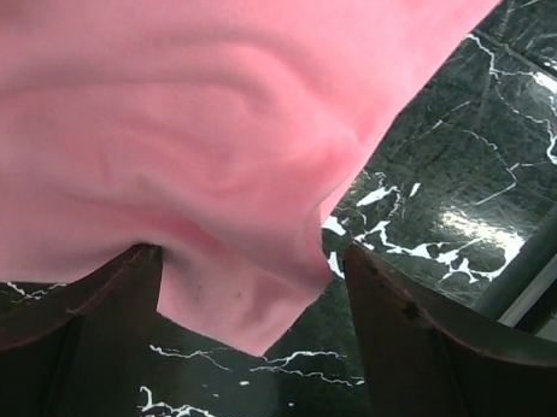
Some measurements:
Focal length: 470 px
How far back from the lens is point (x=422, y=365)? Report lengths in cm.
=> 8.5cm.
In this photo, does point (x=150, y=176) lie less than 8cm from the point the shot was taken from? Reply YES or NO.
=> NO.
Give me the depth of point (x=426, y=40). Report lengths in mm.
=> 145mm.
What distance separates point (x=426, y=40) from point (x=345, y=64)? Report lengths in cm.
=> 2.8cm.
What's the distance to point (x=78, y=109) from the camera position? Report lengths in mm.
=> 132mm.
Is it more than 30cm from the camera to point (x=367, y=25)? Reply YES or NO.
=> NO.
